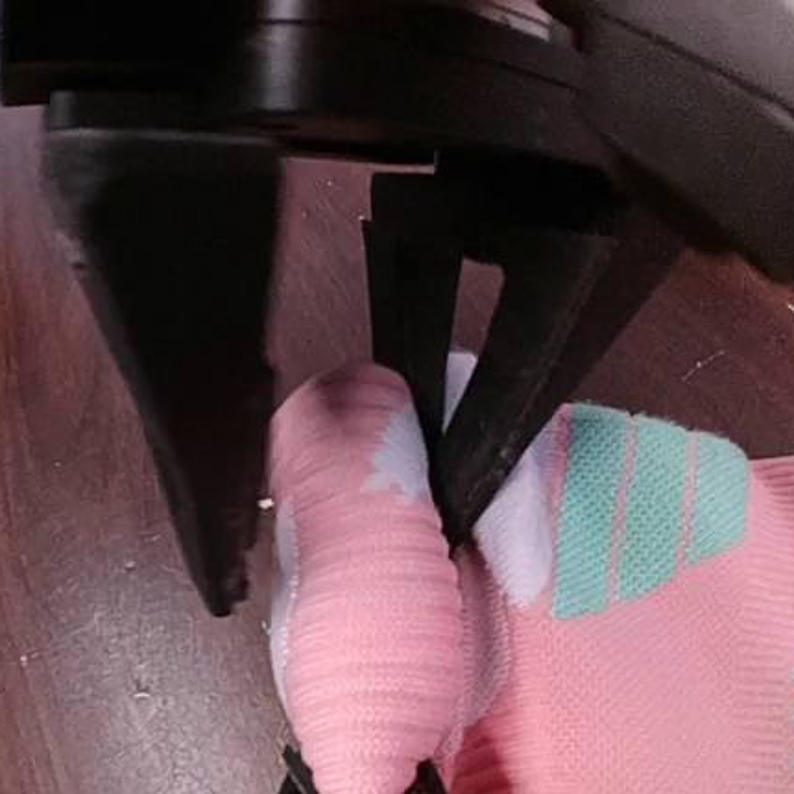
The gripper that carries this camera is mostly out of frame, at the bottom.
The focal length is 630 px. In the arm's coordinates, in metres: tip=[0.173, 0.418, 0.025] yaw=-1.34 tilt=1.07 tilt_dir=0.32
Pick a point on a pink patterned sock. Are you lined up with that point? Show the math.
Pink patterned sock: at (680, 632)
Going straight down, the gripper lands at: (364, 774)
Gap right in the image ≈ 0.060 m
Gap up in the image ≈ 0.022 m
Image right, in the arm's axes = (cos(yaw), sin(yaw)) = (cos(-1.34), sin(-1.34)) = (0.229, -0.973)
Image up, in the arm's axes = (-sin(yaw), cos(yaw)) = (0.973, 0.229)
Move = gap right × image right + gap up × image up = 0.060 × (0.229, -0.973) + 0.022 × (0.973, 0.229) = (0.035, -0.053) m
Goal = tip + move = (0.173, 0.418) + (0.035, -0.053) = (0.208, 0.365) m
Distance to move = √(0.035² + (-0.053)²) = 0.064 m
Lined up (within 0.02 m)? 0.064 ≥ 0.02, so no
